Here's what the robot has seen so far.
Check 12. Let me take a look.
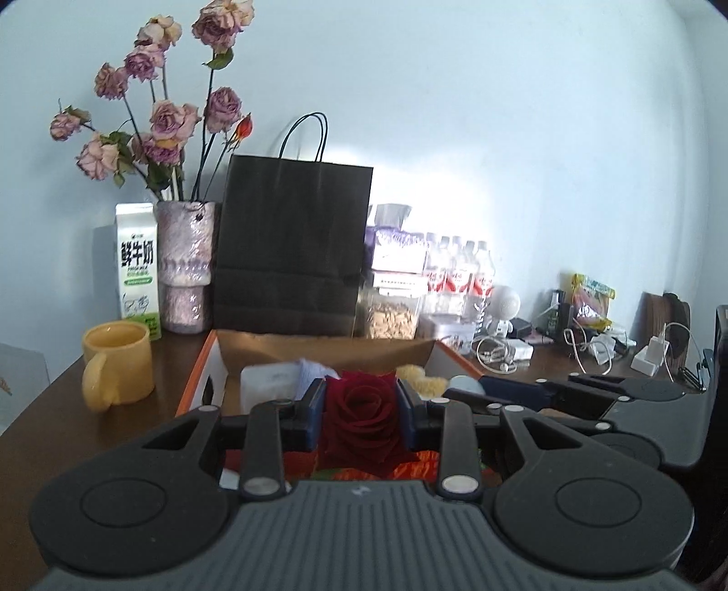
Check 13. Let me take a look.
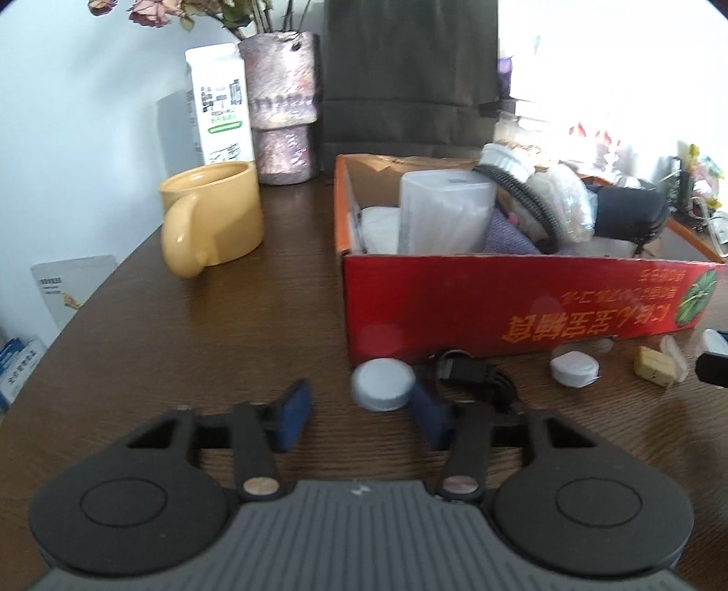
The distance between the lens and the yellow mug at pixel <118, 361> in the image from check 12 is 31 cm.
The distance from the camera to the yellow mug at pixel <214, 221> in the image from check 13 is 26 cm.
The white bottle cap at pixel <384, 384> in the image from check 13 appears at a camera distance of 16 cm.
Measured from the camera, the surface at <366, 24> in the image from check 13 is 36 cm away.
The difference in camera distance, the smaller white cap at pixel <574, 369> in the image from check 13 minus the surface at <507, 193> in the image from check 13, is -5 cm.
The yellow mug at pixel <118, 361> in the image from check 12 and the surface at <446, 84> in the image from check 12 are 80 cm apart.
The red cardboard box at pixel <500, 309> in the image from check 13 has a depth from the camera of 17 cm.
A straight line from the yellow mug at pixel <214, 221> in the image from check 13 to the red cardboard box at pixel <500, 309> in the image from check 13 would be 23 cm long.
